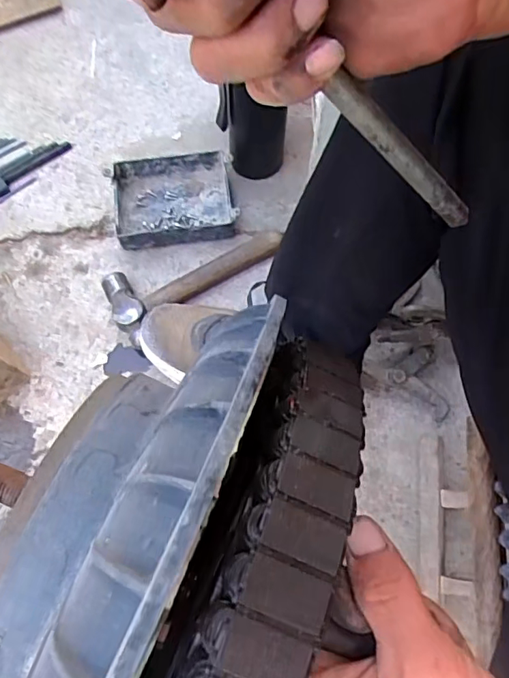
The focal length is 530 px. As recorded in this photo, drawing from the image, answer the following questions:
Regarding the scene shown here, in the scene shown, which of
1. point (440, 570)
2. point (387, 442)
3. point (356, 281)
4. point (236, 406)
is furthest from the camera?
point (387, 442)

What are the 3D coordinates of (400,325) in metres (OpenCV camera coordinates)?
(0.186, -0.017, 0.675)

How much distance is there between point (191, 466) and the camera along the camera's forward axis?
0.427ft

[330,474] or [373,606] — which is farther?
[373,606]

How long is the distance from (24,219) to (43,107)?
186 millimetres

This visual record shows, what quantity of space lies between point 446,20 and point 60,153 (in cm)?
71.7

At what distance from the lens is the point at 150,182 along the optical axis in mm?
761

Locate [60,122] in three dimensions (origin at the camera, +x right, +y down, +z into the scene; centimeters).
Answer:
(-29.2, -32.6, 79.5)

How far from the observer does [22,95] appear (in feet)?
2.618

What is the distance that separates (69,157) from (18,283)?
204 mm

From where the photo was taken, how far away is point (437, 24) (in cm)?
17.1

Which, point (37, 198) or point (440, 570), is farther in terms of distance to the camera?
point (37, 198)

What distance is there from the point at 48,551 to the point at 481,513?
18.41 inches

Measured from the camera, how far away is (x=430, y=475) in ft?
2.100

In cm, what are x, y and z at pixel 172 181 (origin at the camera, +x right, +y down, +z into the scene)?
(-11.9, -22.7, 76.4)

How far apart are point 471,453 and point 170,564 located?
0.497 m

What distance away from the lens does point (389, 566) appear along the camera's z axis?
20.7cm

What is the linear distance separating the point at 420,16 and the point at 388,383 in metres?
0.557

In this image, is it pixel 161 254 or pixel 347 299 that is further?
pixel 161 254

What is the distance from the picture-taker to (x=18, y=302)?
716 millimetres

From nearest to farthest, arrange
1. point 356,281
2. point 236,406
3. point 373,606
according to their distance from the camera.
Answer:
point 236,406 → point 373,606 → point 356,281

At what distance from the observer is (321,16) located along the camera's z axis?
0.173 meters

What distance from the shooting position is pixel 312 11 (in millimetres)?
172
